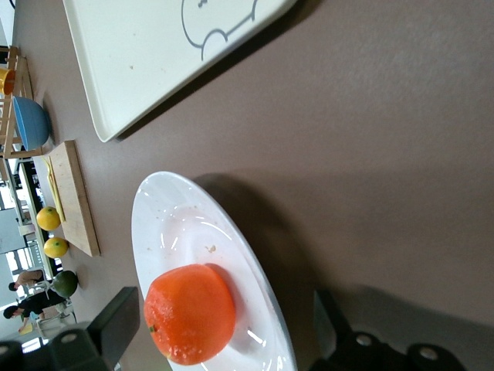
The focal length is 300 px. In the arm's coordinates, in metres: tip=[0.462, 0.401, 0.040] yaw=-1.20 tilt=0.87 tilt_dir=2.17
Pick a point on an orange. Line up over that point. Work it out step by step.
Orange: pixel (189, 308)
Going straight down, the gripper lands at: (285, 265)
Offset right in the image ≈ -0.050 m
Offset up in the image ≈ -0.040 m
Image right, in the arm's axes = (cos(yaw), sin(yaw)) = (cos(-1.20), sin(-1.20)) = (0.362, -0.932)
Image up, in the arm's axes = (-sin(yaw), cos(yaw)) = (0.932, 0.362)
Move = offset right · image right + offset up · image up = -0.050 · (0.362, -0.932) + (-0.040) · (0.932, 0.362) = (-0.055, 0.032) m
Goal = tip + move = (0.462, 0.401) + (-0.055, 0.032) = (0.407, 0.433) m
Distance to move = √((-0.055)² + 0.032²) = 0.064 m
Lined up to begin with (within 0.02 m)? 0.064 ≥ 0.02, so no
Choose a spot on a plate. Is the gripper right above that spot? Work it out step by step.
Plate: pixel (181, 227)
Going straight down, the gripper lands at: (285, 265)
Offset right in the image ≈ -0.116 m
Offset up in the image ≈ -0.009 m (as if seen from straight overhead; perspective puts the point's pixel above the landing spot)
Image right, in the arm's axes = (cos(yaw), sin(yaw)) = (cos(-1.20), sin(-1.20)) = (0.362, -0.932)
Image up, in the arm's axes = (-sin(yaw), cos(yaw)) = (0.932, 0.362)
Move = offset right · image right + offset up · image up = -0.116 · (0.362, -0.932) + (-0.009) · (0.932, 0.362) = (-0.050, 0.105) m
Goal = tip + move = (0.462, 0.401) + (-0.050, 0.105) = (0.412, 0.506) m
Distance to move = √((-0.050)² + 0.105²) = 0.116 m
Lined up (within 0.02 m)? 0.116 ≥ 0.02, so no
